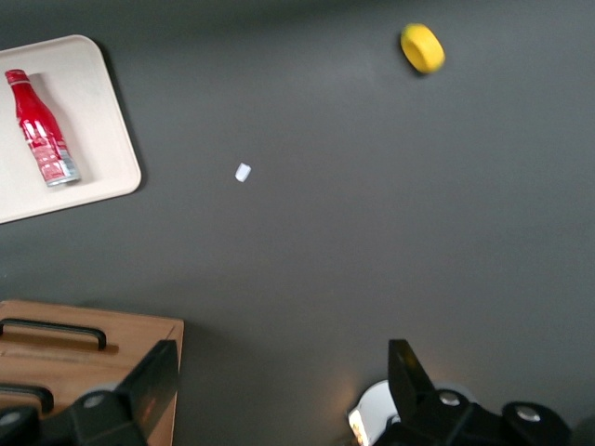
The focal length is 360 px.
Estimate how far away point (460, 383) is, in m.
0.796
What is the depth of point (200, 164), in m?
0.653
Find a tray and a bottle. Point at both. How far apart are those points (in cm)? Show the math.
Tray: at (98, 130), depth ~ 62.8 cm
Bottle: at (42, 128), depth ~ 58.9 cm
Difference across the image ~ 7.2 cm
Depth difference = 62.8 - 58.9 = 3.9 cm
Straight-line distance = sqrt(difference across the image**2 + depth difference**2) = sqrt(7.2**2 + 3.9**2) = 8.2 cm
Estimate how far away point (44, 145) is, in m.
0.594
